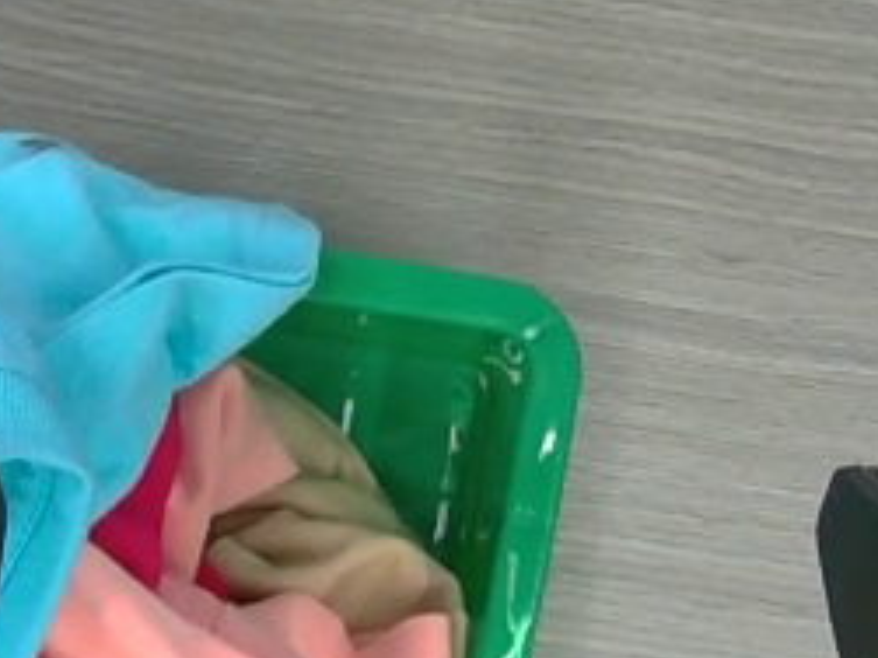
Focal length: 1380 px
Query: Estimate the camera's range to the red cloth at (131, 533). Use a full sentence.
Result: The red cloth at (131, 533) lies at roughly 263 millimeters from the camera.
